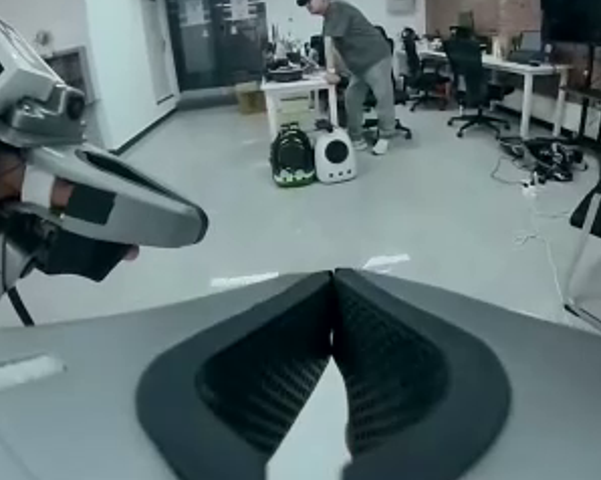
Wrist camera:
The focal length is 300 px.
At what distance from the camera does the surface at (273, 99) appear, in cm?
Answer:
239.6
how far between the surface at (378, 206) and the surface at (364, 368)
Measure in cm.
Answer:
204.4
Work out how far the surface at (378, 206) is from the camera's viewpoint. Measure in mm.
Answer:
2065
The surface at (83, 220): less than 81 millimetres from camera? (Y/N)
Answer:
N
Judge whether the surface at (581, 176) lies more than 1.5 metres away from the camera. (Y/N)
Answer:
Y
